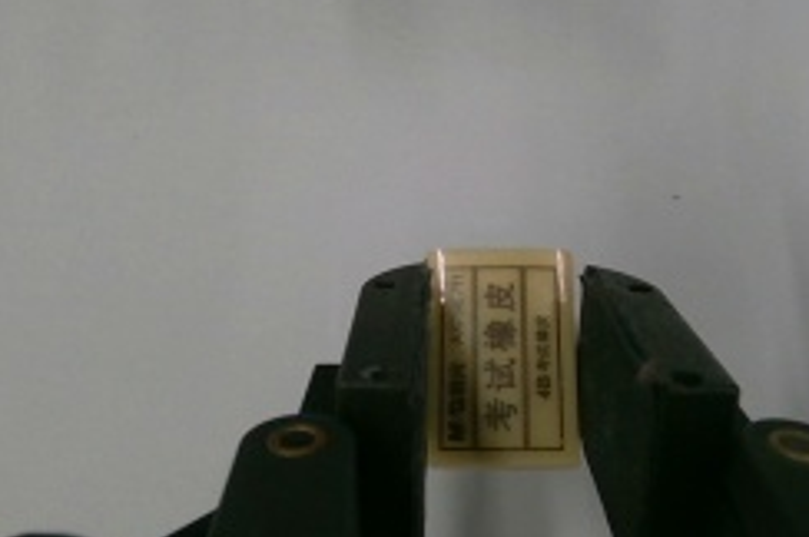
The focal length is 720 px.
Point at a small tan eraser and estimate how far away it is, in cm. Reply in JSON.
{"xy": [505, 425], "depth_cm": 8.7}
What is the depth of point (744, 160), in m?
0.154
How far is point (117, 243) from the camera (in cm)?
15.8
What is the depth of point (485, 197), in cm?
15.6
